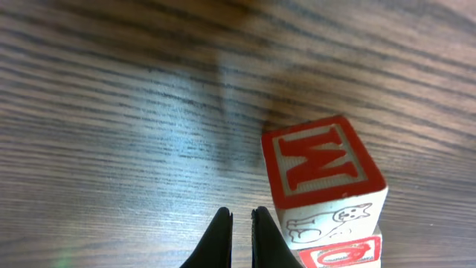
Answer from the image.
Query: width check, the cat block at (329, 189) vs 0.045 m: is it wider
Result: no
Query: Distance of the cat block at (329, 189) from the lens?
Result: Approximately 65 mm.
